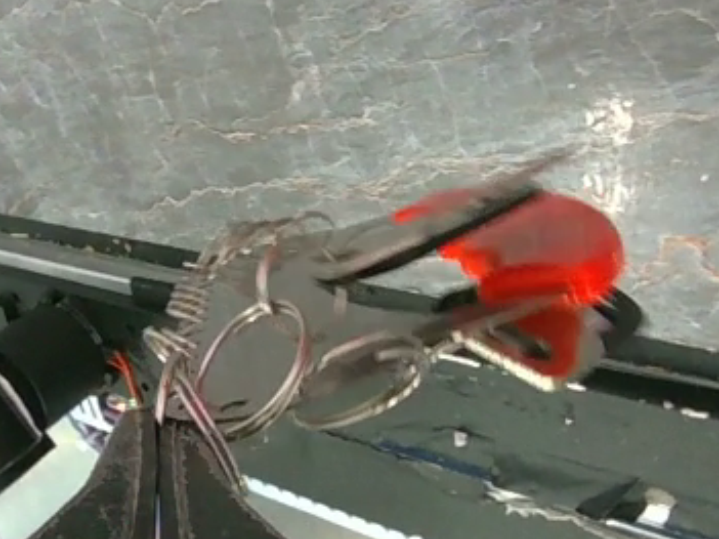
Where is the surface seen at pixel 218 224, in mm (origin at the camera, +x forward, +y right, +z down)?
(423, -68, -22)

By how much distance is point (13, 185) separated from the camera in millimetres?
493

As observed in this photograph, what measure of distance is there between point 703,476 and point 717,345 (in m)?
0.057

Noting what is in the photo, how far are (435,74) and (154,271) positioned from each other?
0.665 ft

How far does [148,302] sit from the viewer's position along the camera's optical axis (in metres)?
0.471

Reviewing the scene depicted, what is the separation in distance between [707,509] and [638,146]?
5.71 inches

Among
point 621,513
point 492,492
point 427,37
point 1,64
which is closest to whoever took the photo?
point 427,37

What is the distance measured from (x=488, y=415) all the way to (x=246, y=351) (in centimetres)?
26.0

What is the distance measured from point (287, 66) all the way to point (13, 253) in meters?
0.253

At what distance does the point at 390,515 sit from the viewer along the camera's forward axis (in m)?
0.451

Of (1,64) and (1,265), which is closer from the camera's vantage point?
(1,64)

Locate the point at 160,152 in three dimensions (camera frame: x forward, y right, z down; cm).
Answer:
(42.0, -9.6, -5.6)

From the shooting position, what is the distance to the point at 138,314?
1.559 ft

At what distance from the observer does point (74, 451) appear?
58.7 cm

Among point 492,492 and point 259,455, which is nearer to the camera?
point 492,492

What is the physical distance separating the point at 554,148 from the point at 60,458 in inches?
16.93

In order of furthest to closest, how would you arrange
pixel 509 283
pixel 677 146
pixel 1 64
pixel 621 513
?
pixel 1 64, pixel 621 513, pixel 677 146, pixel 509 283

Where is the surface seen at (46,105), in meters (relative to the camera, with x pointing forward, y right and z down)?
(0.444, -0.163, -0.086)

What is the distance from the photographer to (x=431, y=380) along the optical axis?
0.401 metres

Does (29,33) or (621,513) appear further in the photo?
(29,33)

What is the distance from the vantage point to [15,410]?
1.404 ft

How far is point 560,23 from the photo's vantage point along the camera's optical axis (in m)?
0.305

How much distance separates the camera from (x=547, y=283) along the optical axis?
0.550 feet
